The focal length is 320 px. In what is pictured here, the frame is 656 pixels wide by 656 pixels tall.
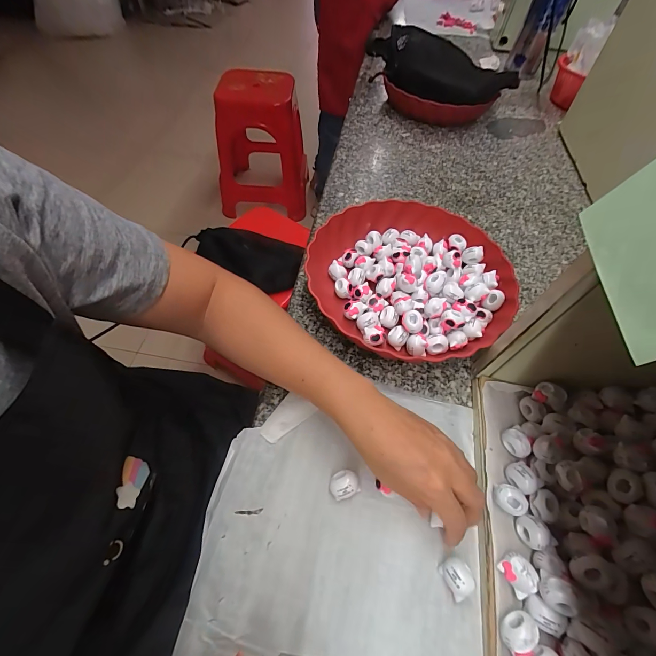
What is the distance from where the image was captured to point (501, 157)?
62.9cm

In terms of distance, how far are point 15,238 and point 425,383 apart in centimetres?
34.8

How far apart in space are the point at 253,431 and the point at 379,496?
0.431ft

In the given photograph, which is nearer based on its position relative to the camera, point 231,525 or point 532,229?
point 231,525

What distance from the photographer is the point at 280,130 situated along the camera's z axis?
4.684 ft

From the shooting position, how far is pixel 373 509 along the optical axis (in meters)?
0.283

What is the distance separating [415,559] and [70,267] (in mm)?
335

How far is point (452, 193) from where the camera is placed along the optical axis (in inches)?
21.90

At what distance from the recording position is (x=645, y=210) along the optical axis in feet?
0.511

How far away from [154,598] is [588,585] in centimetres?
37.5

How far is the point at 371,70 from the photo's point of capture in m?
0.849

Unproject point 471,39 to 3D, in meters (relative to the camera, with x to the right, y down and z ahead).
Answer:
(0.453, -0.908, 1.019)

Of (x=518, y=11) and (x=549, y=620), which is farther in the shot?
(x=518, y=11)

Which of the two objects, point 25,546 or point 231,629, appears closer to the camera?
point 25,546

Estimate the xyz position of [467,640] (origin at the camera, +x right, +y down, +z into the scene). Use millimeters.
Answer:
(103, 230, 239)

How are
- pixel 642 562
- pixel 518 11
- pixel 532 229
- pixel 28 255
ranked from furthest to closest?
pixel 518 11
pixel 532 229
pixel 642 562
pixel 28 255

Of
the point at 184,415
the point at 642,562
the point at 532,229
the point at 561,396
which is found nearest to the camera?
the point at 642,562

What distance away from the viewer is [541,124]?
715 millimetres

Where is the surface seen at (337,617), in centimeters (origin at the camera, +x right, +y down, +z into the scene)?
(0.7, 21.6, 24.2)

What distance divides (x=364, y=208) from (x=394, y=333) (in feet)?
0.626

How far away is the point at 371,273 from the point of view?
41.0 cm

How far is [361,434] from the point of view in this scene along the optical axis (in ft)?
0.826

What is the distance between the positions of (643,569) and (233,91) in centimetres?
173.5
